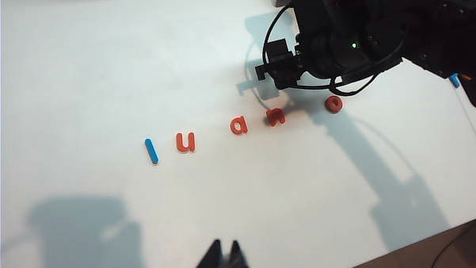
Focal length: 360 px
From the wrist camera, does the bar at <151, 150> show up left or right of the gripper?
left
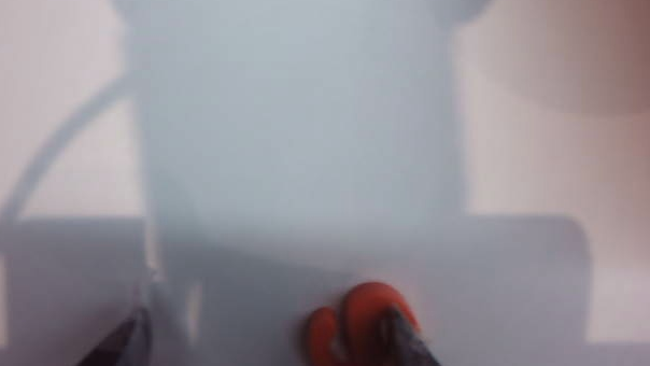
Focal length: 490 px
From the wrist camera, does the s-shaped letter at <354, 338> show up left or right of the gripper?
right
